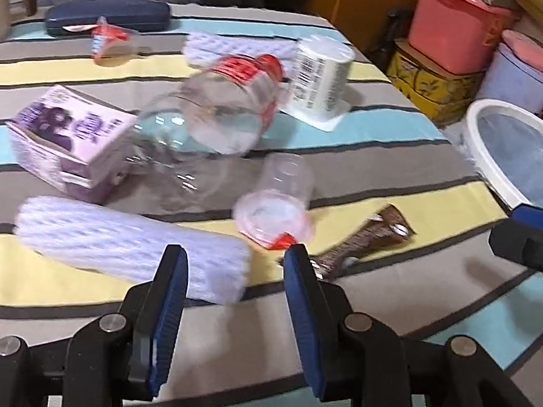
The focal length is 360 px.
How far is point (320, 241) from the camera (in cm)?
20.4
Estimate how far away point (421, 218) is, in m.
0.23
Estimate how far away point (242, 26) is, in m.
0.43
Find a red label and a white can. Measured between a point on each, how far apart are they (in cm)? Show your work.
Red label: pixel (245, 69), depth ~ 22.3 cm
White can: pixel (322, 83), depth ~ 27.4 cm
Difference across the image ~ 6.2 cm
Depth difference = 27.4 - 22.3 = 5.1 cm
Total distance = sqrt(difference across the image**2 + depth difference**2) = sqrt(6.2**2 + 5.1**2) = 8.0 cm
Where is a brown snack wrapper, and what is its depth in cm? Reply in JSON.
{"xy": [365, 240], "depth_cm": 18.8}
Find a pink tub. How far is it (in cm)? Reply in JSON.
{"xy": [455, 22], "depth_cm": 67.4}
